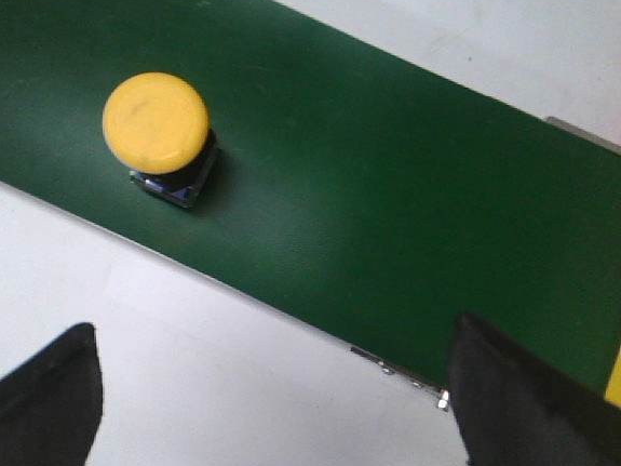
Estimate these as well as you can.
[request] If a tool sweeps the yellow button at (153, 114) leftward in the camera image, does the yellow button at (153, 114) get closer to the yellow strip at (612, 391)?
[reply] No.
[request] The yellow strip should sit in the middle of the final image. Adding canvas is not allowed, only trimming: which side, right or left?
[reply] Left.
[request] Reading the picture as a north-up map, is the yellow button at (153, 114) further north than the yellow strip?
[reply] Yes.
